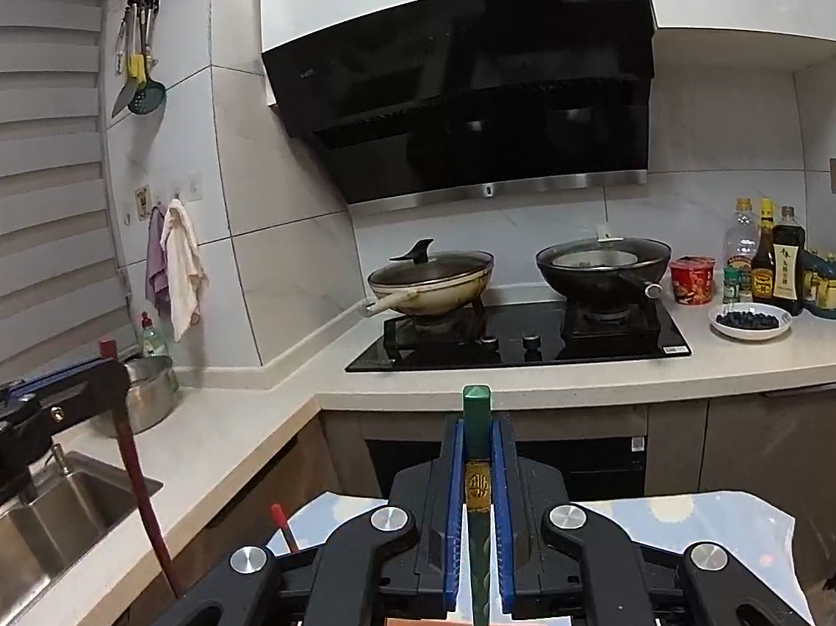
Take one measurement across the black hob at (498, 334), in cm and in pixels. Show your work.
Real size ≈ 71.2 cm
Opposite edges: (378, 339), (676, 327)
Apparent size = √((676 - 378)² + (339 - 327)²) = 298 px
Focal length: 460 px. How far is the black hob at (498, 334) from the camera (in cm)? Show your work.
Depth = focal length × real size / apparent size = 460 × 71.2 / 298 = 109.9 cm
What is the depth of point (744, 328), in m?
0.849
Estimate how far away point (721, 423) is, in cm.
77.5
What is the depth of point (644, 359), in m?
0.861
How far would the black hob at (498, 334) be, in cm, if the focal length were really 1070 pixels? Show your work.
Depth = focal length × real size / apparent size = 1070 × 71.2 / 298 = 255.7 cm
